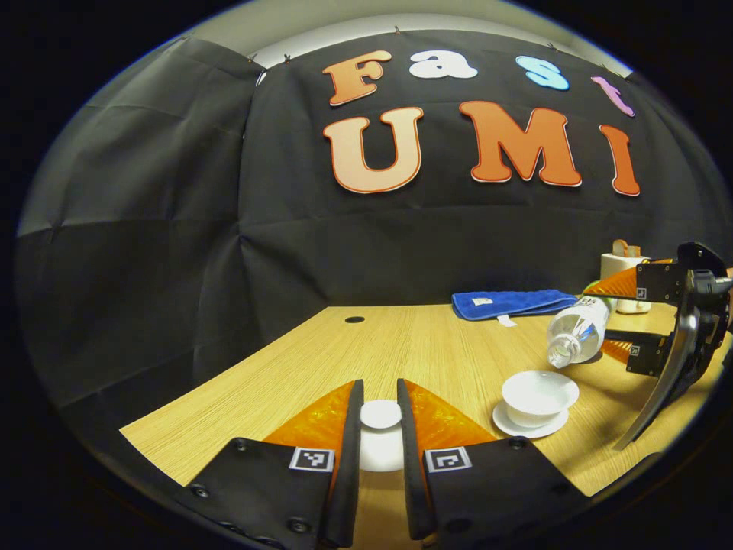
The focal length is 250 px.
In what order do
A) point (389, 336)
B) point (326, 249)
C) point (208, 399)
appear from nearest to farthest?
point (208, 399) → point (389, 336) → point (326, 249)

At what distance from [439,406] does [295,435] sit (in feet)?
0.231

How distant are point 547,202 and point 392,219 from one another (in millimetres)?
472

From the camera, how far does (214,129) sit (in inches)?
20.49

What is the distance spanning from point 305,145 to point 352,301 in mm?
613

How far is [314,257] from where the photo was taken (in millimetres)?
761

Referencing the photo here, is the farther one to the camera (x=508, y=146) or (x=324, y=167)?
(x=324, y=167)

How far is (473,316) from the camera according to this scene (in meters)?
0.575

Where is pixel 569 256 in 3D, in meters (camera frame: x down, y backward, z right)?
(-0.068, -0.544, 0.604)

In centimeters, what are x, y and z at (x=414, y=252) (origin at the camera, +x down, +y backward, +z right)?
(-7.5, -70.2, 14.1)

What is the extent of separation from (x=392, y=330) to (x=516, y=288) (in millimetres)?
407

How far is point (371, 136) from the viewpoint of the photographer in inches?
25.45

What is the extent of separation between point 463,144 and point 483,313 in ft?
1.814

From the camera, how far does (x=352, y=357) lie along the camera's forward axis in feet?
1.422

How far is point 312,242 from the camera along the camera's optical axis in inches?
29.56

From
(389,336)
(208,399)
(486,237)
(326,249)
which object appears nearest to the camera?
(208,399)

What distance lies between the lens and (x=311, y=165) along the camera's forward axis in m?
0.711

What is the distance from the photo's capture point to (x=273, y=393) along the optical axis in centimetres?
30.5

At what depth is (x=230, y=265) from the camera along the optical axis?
2.174 feet

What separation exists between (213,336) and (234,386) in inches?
13.34

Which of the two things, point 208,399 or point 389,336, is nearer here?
point 208,399

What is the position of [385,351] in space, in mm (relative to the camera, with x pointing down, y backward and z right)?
(168, -453, 37)

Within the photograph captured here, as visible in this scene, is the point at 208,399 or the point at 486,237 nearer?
the point at 208,399
